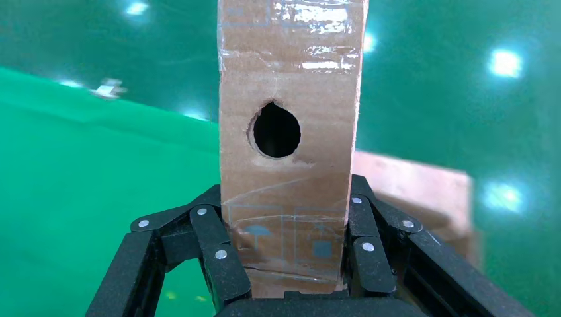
Q1. Depth to the point at (x=455, y=74), please. Measure in mm.
A1. ~612 mm

Q2. Camera distance of the point at (x=518, y=51)? Measure in mm.
A2. ~616 mm

Q3. How far is the point at (x=523, y=242) from where the picture was taken? Measure in mm.
A3. ~514 mm

Q4. is the point at (x=542, y=164) further away than 200 mm from cam
Answer yes or no.
A4. Yes

Q5. Measure the straight-line distance from the point at (x=518, y=51) to the point at (x=523, y=242). Measure in mm.
A5. ~404 mm

Q6. How far is it from the point at (x=470, y=156) over to the point at (x=457, y=40)? Measure in mm.
A6. ~270 mm

Q7. How far off is the point at (x=457, y=40) from whoever took this picture? Measure in mm.
A7. ~638 mm

